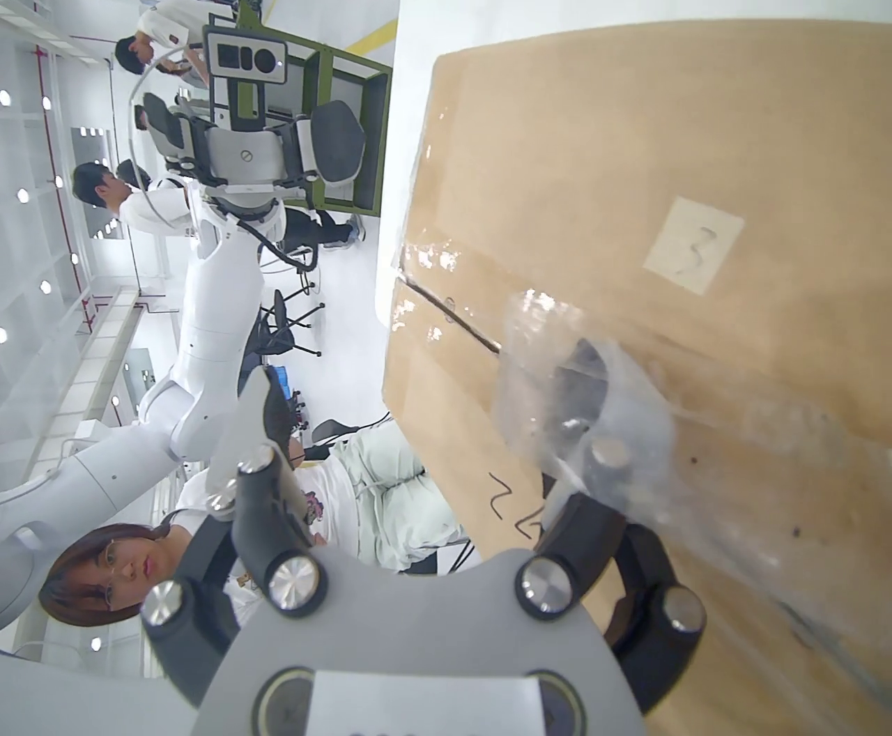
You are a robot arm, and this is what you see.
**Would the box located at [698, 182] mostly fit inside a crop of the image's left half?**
no

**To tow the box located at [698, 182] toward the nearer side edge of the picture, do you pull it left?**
no

